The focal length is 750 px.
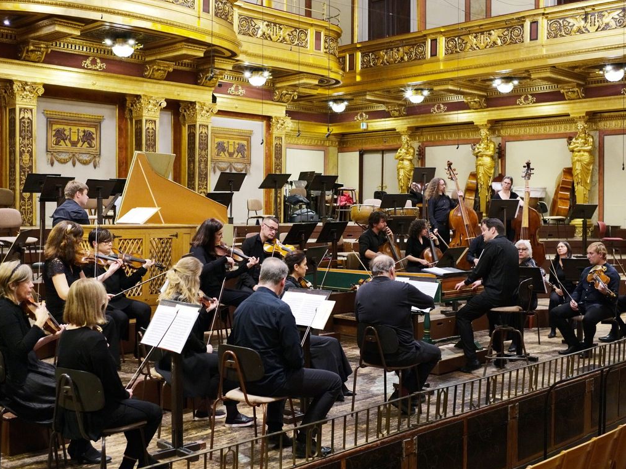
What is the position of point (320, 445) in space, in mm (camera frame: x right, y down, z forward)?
(37, 1116, 3976)

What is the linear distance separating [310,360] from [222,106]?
418 inches

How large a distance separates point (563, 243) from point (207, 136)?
7.68 m

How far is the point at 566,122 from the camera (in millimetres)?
16435

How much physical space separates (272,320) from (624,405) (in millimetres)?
3403

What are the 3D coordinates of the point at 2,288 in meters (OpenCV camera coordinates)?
(-1.72, 0.30, 4.16)

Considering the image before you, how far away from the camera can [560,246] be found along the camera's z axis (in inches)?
349

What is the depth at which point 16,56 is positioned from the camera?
11855 mm

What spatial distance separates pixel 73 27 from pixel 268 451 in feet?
27.9

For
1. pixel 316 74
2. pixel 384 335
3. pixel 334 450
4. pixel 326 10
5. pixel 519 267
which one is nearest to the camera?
pixel 334 450

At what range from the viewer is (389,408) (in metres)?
4.30

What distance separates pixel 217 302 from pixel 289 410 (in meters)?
0.99

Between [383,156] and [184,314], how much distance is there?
1613cm

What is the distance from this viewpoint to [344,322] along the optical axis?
836 centimetres

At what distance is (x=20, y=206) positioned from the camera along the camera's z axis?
11.9 m

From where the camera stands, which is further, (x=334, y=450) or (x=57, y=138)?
(x=57, y=138)

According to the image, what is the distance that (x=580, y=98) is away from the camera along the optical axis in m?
15.8

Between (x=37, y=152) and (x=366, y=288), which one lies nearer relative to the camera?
(x=366, y=288)

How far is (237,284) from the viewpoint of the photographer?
7.15 m

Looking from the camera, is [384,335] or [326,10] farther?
[326,10]

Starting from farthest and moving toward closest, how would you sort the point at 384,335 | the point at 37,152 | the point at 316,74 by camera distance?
1. the point at 316,74
2. the point at 37,152
3. the point at 384,335

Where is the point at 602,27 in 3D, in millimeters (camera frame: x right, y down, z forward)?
(5162, -3700, 13446)

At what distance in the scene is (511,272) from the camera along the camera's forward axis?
22.5 feet
